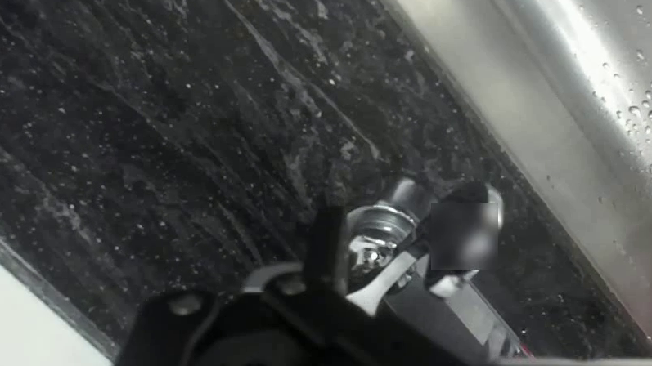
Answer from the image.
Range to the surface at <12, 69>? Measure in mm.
I'd say 256 mm.
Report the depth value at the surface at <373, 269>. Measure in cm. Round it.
The camera is 24 cm from the surface at <373, 269>.
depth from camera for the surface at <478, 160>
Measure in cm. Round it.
It's roughly 25 cm from the lens.
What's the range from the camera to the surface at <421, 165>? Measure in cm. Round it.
Approximately 26 cm.
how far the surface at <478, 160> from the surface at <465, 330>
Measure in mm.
The distance is about 83 mm.
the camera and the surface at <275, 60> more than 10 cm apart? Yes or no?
Yes.
